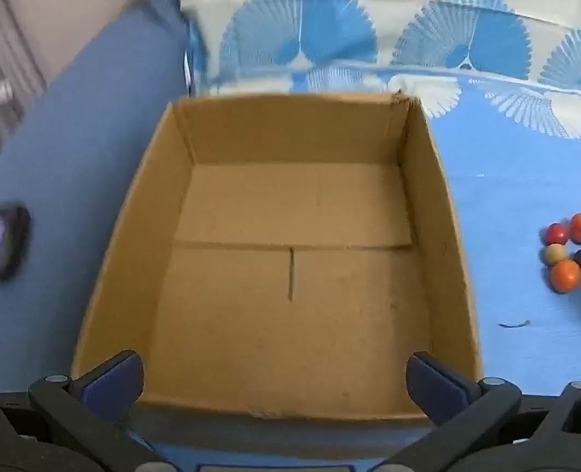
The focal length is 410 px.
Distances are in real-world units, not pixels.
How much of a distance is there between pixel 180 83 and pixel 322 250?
1.190 feet

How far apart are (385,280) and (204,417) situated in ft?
0.734

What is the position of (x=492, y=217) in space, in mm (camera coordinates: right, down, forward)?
(252, -26, 463)

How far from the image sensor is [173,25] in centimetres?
59.3

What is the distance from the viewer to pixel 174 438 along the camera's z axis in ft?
0.985

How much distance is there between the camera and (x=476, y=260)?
1.405 ft

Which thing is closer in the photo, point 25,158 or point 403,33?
point 25,158

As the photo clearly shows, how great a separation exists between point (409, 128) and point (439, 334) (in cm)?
23.5

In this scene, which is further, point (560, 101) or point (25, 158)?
point (560, 101)

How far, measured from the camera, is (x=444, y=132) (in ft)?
1.831

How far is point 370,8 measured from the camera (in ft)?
1.887

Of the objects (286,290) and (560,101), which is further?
(560,101)

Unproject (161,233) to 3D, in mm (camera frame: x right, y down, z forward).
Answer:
(-134, -4, 407)

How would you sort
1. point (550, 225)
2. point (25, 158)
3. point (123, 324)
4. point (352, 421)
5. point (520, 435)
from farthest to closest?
point (550, 225) > point (25, 158) > point (123, 324) > point (352, 421) > point (520, 435)

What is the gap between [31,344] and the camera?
0.262 meters

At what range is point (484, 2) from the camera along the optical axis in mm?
542

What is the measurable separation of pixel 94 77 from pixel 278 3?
31.1cm

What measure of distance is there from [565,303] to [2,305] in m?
0.556

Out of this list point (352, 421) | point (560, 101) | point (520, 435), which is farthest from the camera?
point (560, 101)

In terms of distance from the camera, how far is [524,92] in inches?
23.94

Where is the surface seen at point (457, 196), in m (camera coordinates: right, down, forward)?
(0.213, -0.052, 0.487)

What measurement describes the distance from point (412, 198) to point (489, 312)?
151 mm

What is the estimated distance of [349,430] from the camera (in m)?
0.239
